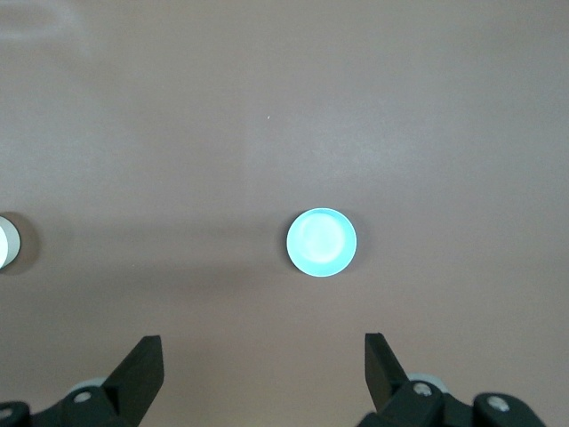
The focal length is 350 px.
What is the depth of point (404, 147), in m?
0.605
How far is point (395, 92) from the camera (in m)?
0.595
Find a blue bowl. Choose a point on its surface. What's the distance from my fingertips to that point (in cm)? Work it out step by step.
Where the fingertips would meet: at (264, 340), depth ≈ 16.4 cm
Blue bowl: at (322, 241), depth ≈ 61.5 cm
Forward = object depth - fingertip depth = 61.5 - 16.4 = 45.1 cm
Right of the fingertips ≈ 7.4 cm
Down from the fingertips ≈ -1.2 cm
Straight-line distance = √(forward² + right² + down²) = √(45.1² + 7.4² + (-1.2)²) = 45.7 cm
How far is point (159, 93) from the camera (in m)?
0.597
